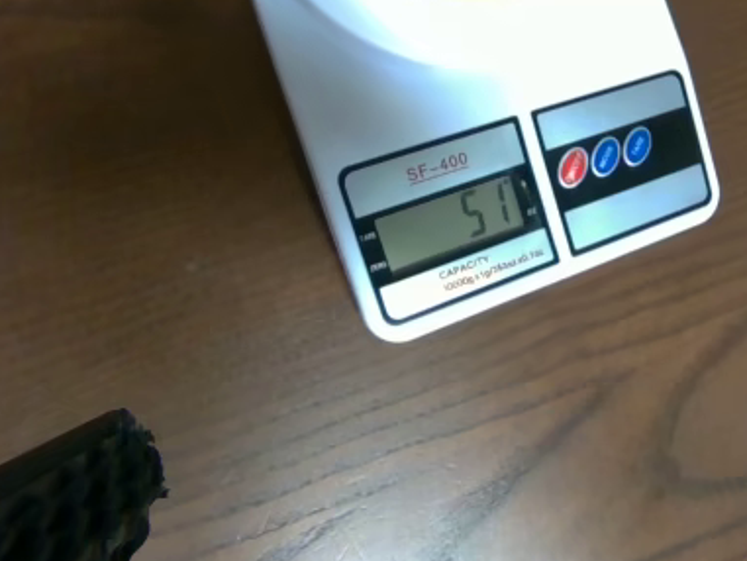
As viewed from the wrist camera, by how much is the scale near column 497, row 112 above or below the gripper's line, in m? A rough figure will do. Positive means down.
-0.01

For alignment with the scale, would you move the gripper left or right?
right

Is the gripper lined up with the grey display to within 0.05 meters? Yes or no?
Yes

Project the fingertip-to-grey display vector onto the approach axis: how long is it, in m? A rough figure will do.
0.13

fingertips to the scale, forward component along the approach axis only, in m? A rough figure will do.
0.15

